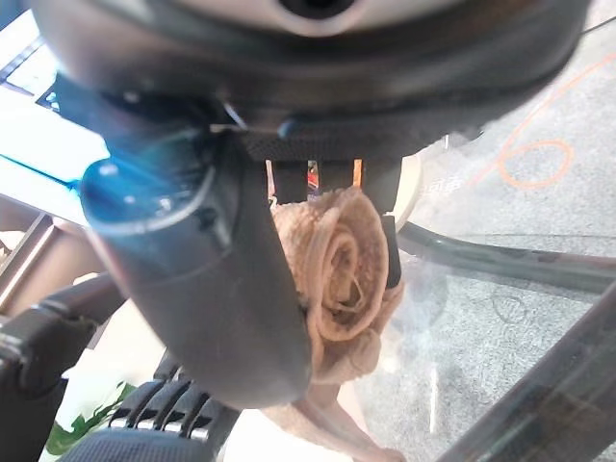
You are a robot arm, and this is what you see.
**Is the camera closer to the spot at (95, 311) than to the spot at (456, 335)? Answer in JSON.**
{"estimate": true}

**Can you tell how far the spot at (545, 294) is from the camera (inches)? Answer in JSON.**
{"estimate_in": 18.7}

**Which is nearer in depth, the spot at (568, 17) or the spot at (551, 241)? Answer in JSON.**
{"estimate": "spot at (568, 17)"}

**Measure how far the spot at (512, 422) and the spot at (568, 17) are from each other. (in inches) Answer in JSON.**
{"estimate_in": 9.3}

